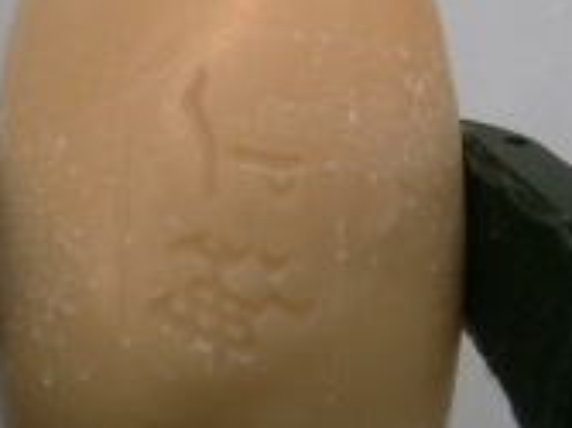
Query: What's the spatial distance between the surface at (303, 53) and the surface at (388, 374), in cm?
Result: approx 3.8 centimetres
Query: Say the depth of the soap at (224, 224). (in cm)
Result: Maybe 7.9 centimetres.
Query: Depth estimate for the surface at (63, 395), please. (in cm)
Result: Its depth is about 7.9 centimetres.
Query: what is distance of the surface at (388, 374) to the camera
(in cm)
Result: About 8.8 centimetres.
